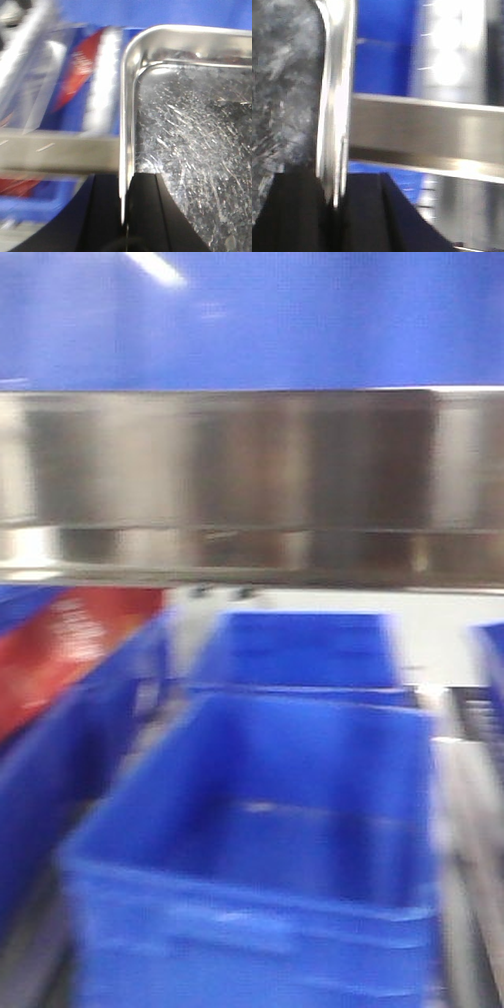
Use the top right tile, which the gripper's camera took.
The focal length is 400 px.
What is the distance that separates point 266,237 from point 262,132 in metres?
0.079

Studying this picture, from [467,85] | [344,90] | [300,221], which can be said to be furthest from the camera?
[467,85]

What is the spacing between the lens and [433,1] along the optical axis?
39.6cm

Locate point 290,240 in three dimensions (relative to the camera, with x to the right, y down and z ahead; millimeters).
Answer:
(-18, 24, 87)

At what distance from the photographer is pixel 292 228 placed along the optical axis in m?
0.090

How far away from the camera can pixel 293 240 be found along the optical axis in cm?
8.6

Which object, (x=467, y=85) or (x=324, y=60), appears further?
(x=467, y=85)

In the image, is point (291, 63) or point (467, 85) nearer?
point (291, 63)

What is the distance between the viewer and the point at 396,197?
0.105 metres

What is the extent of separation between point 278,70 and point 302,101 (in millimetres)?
17

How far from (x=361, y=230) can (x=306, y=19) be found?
104 mm

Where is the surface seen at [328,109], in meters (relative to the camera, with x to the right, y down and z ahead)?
(-0.018, -0.006, 0.153)

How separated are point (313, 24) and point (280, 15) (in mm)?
15

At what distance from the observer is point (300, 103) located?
0.162m

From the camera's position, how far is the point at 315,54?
6.49 inches

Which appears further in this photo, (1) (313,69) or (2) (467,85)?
(2) (467,85)

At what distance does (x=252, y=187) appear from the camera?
0.515 ft

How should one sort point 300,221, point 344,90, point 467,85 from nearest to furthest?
1. point 300,221
2. point 344,90
3. point 467,85

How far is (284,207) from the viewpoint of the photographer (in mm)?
97

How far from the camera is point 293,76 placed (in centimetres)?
16.4

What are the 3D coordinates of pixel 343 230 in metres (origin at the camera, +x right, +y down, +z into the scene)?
(-0.008, 0.024, 0.096)

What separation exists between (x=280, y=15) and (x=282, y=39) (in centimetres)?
1.1

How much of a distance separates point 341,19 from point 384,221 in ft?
0.281
